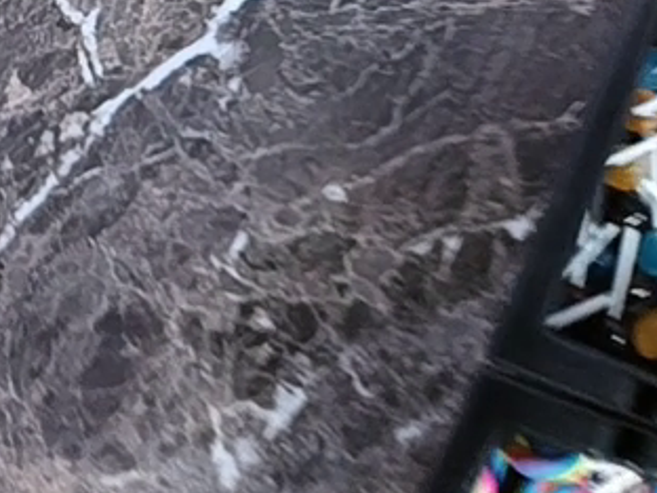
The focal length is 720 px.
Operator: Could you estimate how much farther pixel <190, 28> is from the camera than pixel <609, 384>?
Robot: 12.2 cm
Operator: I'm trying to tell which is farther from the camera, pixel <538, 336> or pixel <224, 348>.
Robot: pixel <224, 348>
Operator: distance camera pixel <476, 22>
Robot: 23.1 cm
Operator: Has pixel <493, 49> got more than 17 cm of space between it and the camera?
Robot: yes
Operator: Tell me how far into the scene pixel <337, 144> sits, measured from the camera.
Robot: 23.8 cm
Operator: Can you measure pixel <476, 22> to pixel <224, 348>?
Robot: 13.8 cm
